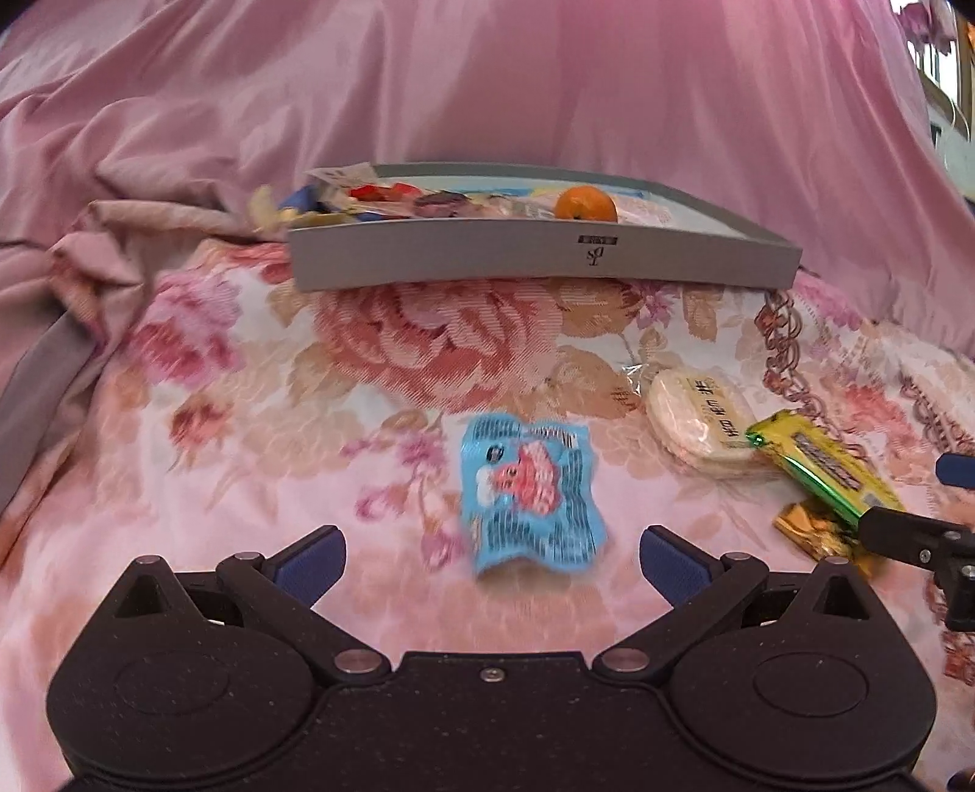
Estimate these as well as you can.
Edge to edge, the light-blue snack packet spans 2.3 inches.
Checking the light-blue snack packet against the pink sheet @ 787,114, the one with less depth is the light-blue snack packet.
